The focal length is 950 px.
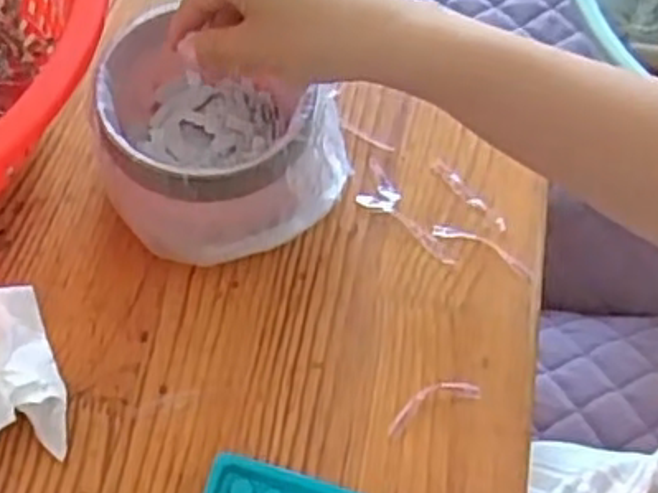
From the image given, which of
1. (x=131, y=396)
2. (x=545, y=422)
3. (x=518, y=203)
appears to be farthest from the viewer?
(x=545, y=422)

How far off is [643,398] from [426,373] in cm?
19.2

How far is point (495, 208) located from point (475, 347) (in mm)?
86

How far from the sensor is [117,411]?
47.8 cm

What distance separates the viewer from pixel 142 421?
0.477 m

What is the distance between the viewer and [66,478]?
45.9 centimetres

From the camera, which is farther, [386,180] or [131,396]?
[386,180]

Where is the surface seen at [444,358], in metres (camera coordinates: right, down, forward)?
(0.057, 0.057, 0.509)

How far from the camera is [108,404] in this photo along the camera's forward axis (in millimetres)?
479

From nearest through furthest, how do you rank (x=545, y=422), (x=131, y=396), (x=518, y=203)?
(x=131, y=396)
(x=518, y=203)
(x=545, y=422)

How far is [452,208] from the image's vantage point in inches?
21.79

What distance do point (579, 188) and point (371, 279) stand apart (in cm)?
13.4

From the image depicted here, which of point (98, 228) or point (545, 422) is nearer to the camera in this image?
point (98, 228)

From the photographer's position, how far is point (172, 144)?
1.779 ft

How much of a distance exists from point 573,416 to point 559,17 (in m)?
0.305

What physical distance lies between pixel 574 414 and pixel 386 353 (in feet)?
0.576

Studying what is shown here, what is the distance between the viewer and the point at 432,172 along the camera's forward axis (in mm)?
562

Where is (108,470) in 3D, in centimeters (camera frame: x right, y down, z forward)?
(-10.9, 11.0, 46.4)

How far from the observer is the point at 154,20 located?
506 millimetres

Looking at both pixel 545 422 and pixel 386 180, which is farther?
pixel 545 422

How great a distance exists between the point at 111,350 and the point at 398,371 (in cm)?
15.0

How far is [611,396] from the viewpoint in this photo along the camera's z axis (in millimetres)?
631

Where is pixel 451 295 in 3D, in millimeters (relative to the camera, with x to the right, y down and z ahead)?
(63, 25, 527)
